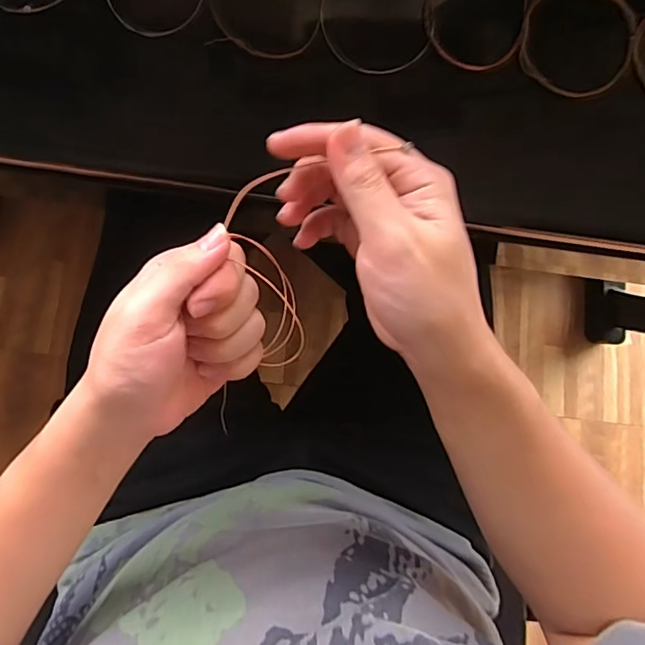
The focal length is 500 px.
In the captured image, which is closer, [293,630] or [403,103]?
[293,630]

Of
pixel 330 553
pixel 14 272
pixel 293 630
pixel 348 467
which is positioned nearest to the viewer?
pixel 293 630

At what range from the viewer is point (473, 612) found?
416mm

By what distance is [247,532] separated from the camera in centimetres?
35.3

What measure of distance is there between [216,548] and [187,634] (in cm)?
5.3

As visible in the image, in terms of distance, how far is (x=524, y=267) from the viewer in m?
1.158

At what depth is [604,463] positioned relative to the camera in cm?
117.4

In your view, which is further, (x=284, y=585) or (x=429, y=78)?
(x=429, y=78)

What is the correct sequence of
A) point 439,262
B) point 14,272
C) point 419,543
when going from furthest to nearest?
point 14,272 → point 419,543 → point 439,262

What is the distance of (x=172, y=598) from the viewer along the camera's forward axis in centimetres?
31.8

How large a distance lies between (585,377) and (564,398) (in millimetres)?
61

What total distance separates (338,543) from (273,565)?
5.1 centimetres

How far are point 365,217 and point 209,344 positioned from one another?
0.100m

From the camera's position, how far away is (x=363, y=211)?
218mm

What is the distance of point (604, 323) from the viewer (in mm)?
1111

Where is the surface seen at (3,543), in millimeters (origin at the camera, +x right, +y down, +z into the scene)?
(-164, 110, 253)

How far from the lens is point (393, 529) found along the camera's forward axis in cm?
42.5

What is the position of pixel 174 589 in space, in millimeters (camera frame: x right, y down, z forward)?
(-93, 158, 322)

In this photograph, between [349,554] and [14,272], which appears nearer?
[349,554]

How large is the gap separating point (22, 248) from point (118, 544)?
0.835 metres

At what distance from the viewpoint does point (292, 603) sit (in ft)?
1.061

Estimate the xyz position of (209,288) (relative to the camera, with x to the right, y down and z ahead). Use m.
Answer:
(-0.053, -0.018, 0.226)

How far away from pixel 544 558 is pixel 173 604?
0.213 m
